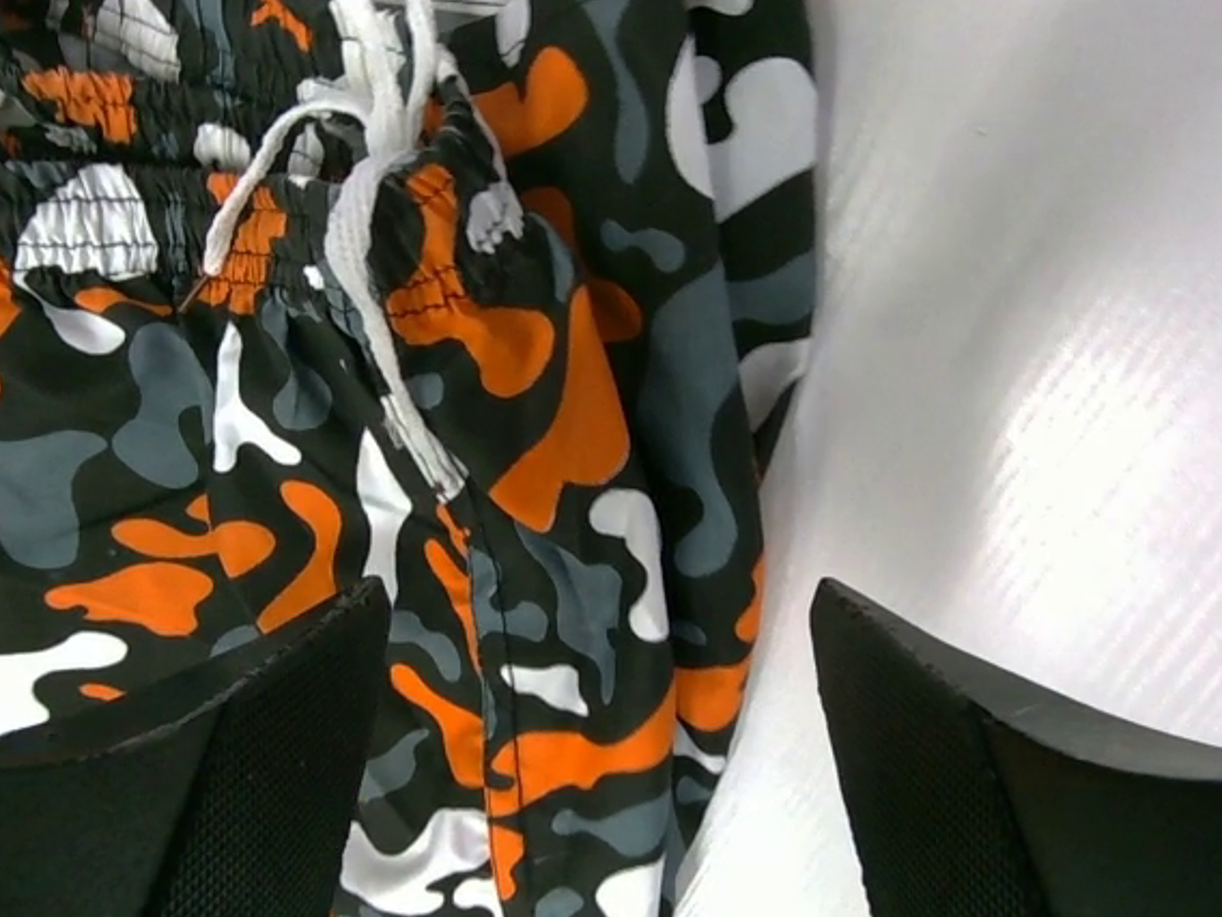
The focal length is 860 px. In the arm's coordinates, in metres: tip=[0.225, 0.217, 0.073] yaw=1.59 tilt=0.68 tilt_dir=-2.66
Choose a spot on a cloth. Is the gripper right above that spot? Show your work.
Cloth: at (149, 481)
Where the gripper would land: (653, 534)
Gap right in the picture ~ -0.140 m
Gap up in the picture ~ -0.002 m
Picture right, in the arm's axes = (cos(yaw), sin(yaw)) = (cos(1.59), sin(1.59)) = (-0.019, 1.000)
Picture up, in the arm's axes = (-sin(yaw), cos(yaw)) = (-1.000, -0.019)
Move = gap right * picture right + gap up * picture up = -0.140 * (-0.019, 1.000) + (-0.002) * (-1.000, -0.019) = (0.005, -0.140) m
Goal = tip + move = (0.225, 0.217) + (0.005, -0.140) = (0.230, 0.077) m
Distance to move = sqrt(0.005**2 + (-0.140)**2) = 0.140 m
Lined up (within 0.02 m)? 0.140 >= 0.02, so no
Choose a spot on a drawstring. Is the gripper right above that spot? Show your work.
Drawstring: at (392, 123)
Where the gripper would land: (653, 534)
Gap right in the picture ~ -0.045 m
Gap up in the picture ~ 0.079 m
Picture right, in the arm's axes = (cos(yaw), sin(yaw)) = (cos(1.59), sin(1.59)) = (-0.019, 1.000)
Picture up, in the arm's axes = (-sin(yaw), cos(yaw)) = (-1.000, -0.019)
Move = gap right * picture right + gap up * picture up = -0.045 * (-0.019, 1.000) + 0.079 * (-1.000, -0.019) = (-0.078, -0.047) m
Goal = tip + move = (0.225, 0.217) + (-0.078, -0.047) = (0.147, 0.170) m
Distance to move = sqrt((-0.078)**2 + (-0.047)**2) = 0.091 m
Lined up (within 0.02 m)? 0.091 >= 0.02, so no
